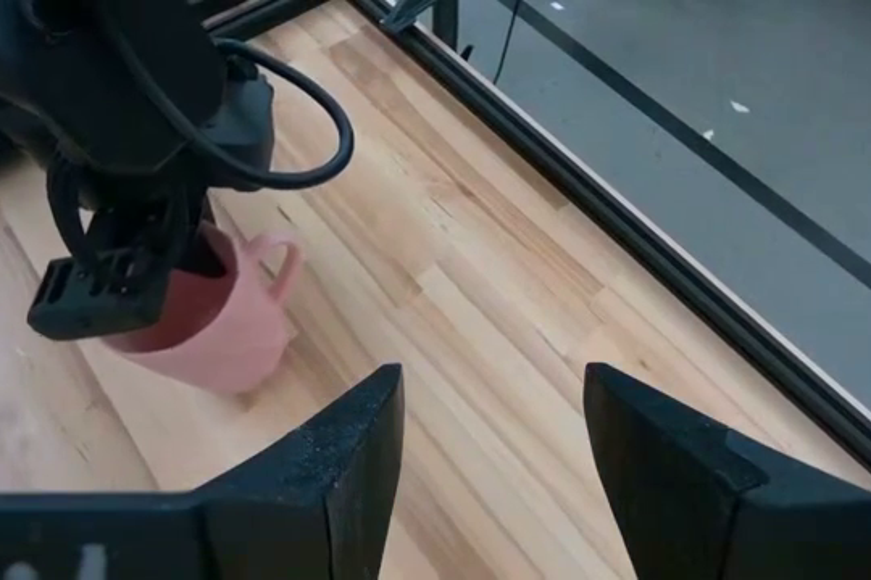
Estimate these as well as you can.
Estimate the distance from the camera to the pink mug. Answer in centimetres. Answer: 28.2
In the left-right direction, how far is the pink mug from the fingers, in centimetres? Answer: left by 13.8
